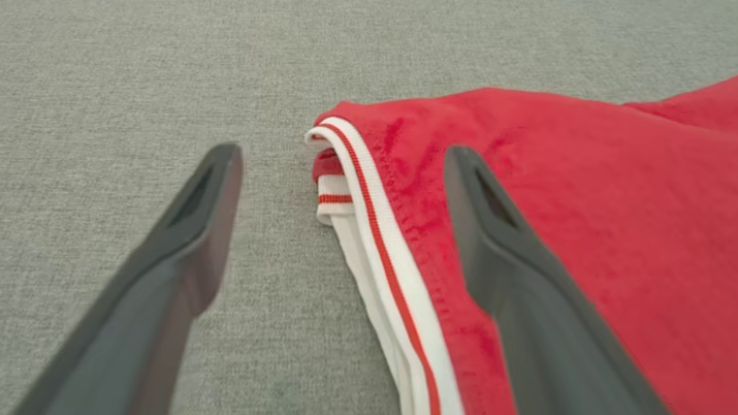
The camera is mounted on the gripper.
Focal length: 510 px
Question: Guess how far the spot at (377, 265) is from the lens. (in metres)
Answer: approx. 0.164 metres

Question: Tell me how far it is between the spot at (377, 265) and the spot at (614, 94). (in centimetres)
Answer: approx. 17.5 centimetres

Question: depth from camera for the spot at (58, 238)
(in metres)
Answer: approx. 0.179 metres

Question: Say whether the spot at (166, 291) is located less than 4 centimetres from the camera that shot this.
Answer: no

